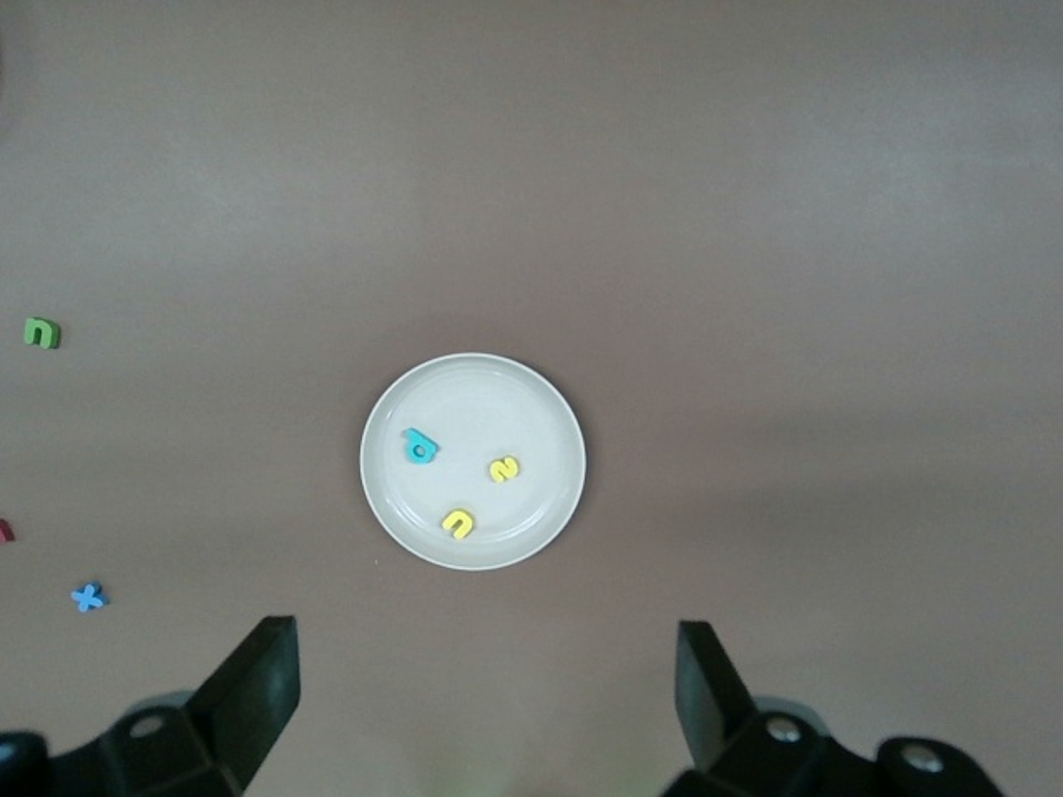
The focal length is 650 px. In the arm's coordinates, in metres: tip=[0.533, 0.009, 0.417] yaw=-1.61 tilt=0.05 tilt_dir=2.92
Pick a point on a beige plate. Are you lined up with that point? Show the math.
Beige plate: at (500, 400)
Spot straight below the gripper: (522, 394)
Gap right in the picture ≈ -0.019 m
Gap up in the picture ≈ -0.006 m
Picture right, in the arm's axes = (cos(yaw), sin(yaw)) = (cos(-1.61), sin(-1.61)) = (-0.039, -0.999)
Picture up, in the arm's axes = (-sin(yaw), cos(yaw)) = (0.999, -0.039)
Move = gap right × picture right + gap up × picture up = -0.019 × (-0.039, -0.999) + (-0.006) × (0.999, -0.039) = (-0.005, 0.019) m
Target = tip + move = (0.533, 0.009) + (-0.005, 0.019) = (0.528, 0.028) m
Length of the move = √((-0.005)² + 0.019²) = 0.01965 m
Lined up (within 0.02 m)? 0.01965 < 0.02, so yes
